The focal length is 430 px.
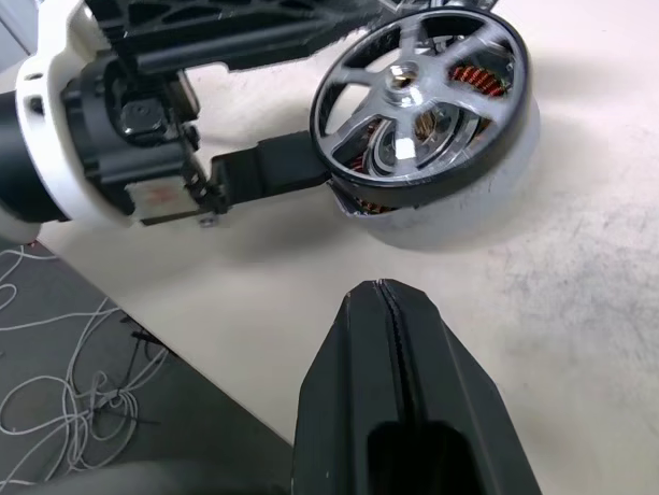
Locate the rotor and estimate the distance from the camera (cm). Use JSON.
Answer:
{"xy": [420, 89], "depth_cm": 15.6}

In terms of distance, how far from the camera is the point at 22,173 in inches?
5.12

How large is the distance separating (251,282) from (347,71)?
0.343ft

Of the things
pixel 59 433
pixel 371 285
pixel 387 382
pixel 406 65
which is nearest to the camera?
pixel 387 382

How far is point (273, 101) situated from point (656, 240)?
23.4 centimetres

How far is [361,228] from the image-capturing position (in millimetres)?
205

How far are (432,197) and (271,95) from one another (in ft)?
0.605

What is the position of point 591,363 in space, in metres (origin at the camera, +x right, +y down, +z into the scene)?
(0.090, 0.040, 0.144)

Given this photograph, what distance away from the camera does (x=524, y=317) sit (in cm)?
16.0

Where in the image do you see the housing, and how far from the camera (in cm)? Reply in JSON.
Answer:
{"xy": [463, 208], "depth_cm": 18.3}

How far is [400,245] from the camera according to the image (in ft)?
0.636

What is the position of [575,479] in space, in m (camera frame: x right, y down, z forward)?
(0.074, 0.070, 0.126)

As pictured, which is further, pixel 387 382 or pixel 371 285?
pixel 371 285

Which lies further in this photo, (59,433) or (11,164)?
(59,433)

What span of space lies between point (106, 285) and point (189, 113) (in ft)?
0.396

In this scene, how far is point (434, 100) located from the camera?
154mm

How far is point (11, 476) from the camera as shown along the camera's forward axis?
994 millimetres

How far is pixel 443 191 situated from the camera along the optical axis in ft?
0.522

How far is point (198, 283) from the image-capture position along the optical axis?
21.2 cm
